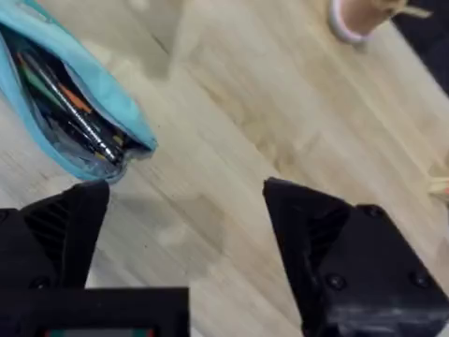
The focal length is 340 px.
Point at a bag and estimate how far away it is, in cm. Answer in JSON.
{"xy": [84, 123], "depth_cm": 35.5}
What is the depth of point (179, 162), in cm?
43.0
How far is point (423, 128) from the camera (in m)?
0.552
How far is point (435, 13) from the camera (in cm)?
174.5
